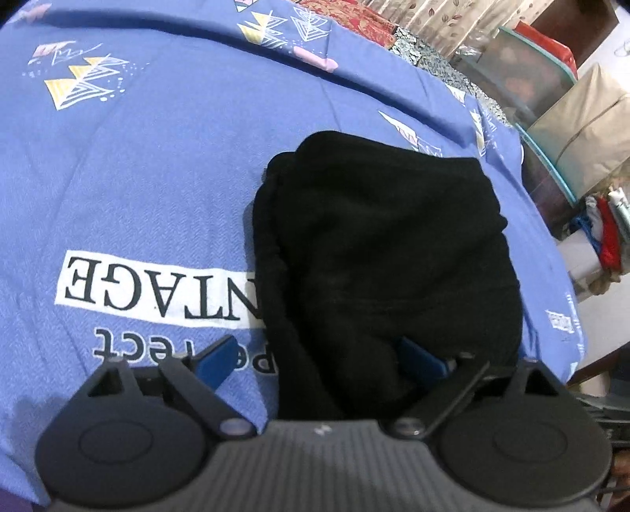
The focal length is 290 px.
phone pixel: phone not found
